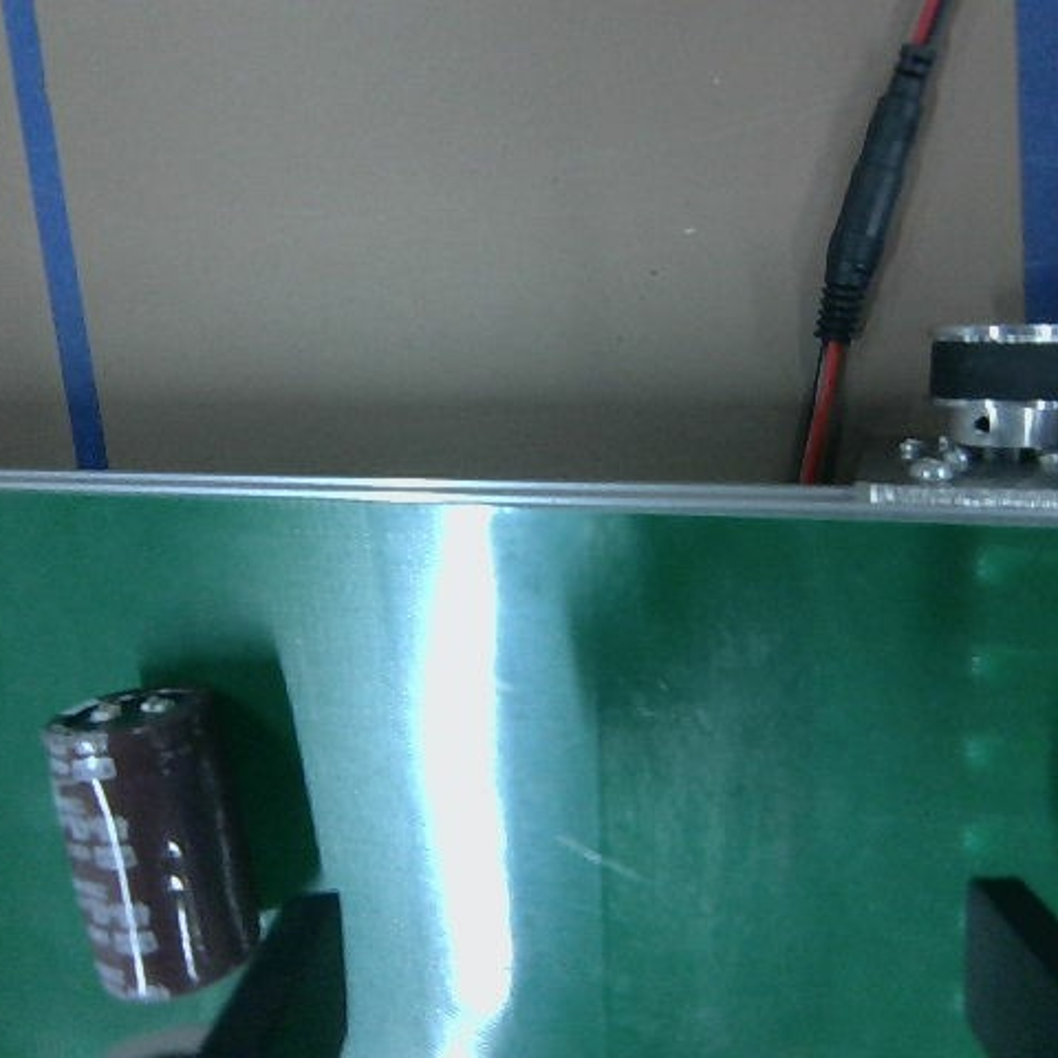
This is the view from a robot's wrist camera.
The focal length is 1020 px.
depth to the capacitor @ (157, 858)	19.1 cm
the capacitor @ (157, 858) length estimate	5.9 cm
